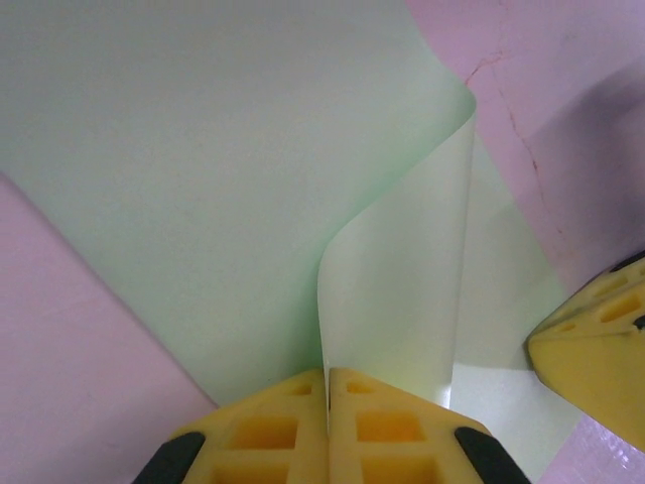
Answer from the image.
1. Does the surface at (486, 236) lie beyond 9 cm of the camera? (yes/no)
Yes
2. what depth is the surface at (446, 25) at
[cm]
~10.9 cm
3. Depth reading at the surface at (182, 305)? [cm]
~8.4 cm
